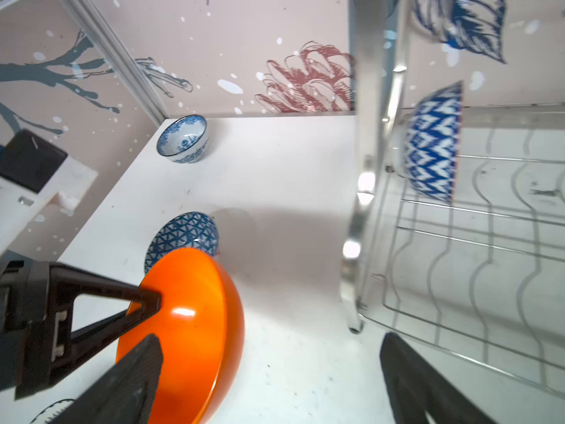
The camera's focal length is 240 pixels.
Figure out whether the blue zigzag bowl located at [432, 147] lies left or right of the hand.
right
